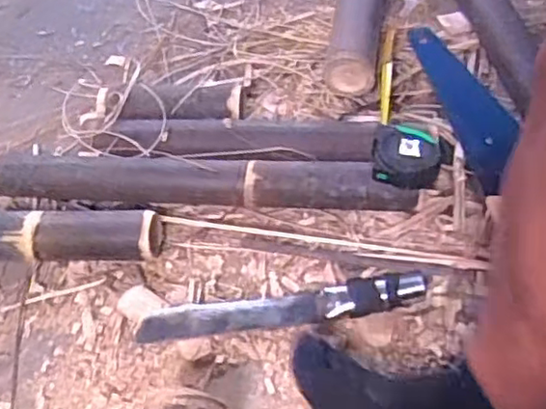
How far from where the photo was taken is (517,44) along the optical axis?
0.969m

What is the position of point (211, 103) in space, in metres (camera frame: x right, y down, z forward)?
(-0.088, -0.146, 0.893)

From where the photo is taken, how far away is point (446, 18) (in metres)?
1.000

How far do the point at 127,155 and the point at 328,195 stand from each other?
0.920 feet

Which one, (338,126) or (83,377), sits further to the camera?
(338,126)

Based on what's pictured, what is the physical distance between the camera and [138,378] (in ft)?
2.421

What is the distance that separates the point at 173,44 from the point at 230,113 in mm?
232

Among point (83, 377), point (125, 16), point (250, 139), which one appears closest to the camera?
point (83, 377)

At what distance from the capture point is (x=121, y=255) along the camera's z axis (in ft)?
2.660

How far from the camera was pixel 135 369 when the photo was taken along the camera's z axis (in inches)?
29.20

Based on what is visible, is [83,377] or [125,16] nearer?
[83,377]

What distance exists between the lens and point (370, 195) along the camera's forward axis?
0.796 metres

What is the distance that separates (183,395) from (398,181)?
34.2cm

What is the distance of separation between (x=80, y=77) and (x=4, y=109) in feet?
0.435

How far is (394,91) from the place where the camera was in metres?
0.900

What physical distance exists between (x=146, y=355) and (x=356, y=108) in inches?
17.10

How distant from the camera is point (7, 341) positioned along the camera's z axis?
0.773 meters

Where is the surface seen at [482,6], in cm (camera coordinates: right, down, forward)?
(33.3, -31.7, 99.1)

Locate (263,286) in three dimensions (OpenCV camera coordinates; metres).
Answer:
(-0.013, 0.092, 0.786)

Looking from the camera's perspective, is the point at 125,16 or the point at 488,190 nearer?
the point at 488,190

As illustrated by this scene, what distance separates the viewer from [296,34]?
40.45 inches

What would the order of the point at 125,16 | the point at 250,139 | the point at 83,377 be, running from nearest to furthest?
the point at 83,377
the point at 250,139
the point at 125,16

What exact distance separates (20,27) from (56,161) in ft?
1.398
